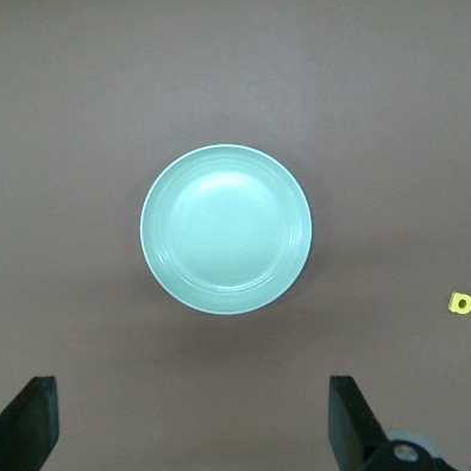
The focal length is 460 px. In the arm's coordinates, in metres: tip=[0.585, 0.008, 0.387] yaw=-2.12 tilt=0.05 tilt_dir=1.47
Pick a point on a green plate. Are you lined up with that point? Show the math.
Green plate: pixel (226, 224)
Where the gripper would land: (229, 229)
Gap right in the image ≈ -0.004 m
Gap up in the image ≈ 0.007 m
Image right, in the arm's axes = (cos(yaw), sin(yaw)) = (cos(-2.12), sin(-2.12)) = (-0.522, -0.853)
Image up, in the arm's axes = (-sin(yaw), cos(yaw)) = (0.853, -0.522)
Move = gap right × image right + gap up × image up = -0.004 × (-0.522, -0.853) + 0.007 × (0.853, -0.522) = (0.008, 0.000) m
Target = tip + move = (0.585, 0.008) + (0.008, 0.000) = (0.593, 0.008) m
Length of the move = √(0.008² + 0.000²) = 0.008 m
Lined up (within 0.02 m)? 0.008 < 0.02, so yes
